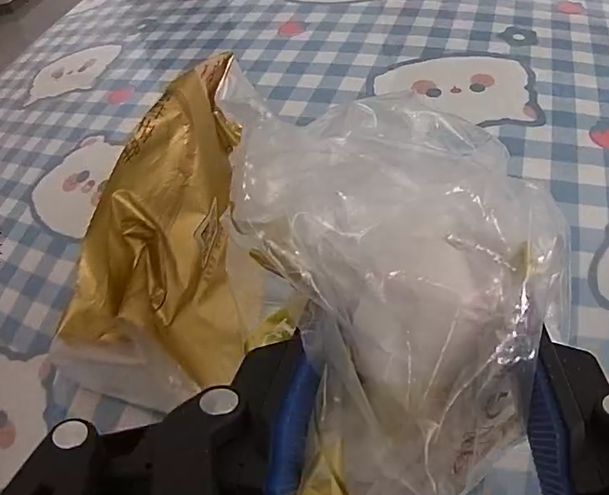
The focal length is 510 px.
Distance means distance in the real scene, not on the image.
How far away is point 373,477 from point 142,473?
0.157ft

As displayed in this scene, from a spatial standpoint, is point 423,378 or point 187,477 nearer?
point 187,477

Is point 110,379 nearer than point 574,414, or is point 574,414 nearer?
point 574,414

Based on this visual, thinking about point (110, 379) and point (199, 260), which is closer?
point (110, 379)

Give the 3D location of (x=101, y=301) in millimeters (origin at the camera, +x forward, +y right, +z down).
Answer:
(168, -71, 20)

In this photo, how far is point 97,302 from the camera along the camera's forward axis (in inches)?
6.55

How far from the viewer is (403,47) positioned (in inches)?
13.18

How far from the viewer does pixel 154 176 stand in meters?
0.192

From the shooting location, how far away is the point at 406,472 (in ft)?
0.321

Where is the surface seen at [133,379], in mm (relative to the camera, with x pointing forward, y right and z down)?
(166, -60, 46)

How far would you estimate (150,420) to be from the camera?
20.5cm

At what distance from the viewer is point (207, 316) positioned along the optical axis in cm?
20.7

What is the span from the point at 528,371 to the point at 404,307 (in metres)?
0.029

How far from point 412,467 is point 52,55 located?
51.6 centimetres

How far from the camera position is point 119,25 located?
46.0 cm

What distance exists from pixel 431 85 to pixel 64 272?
0.247 m

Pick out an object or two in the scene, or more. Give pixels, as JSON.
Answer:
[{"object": "clear bag", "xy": [414, 238]}]

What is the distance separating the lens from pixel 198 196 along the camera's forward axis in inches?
8.28
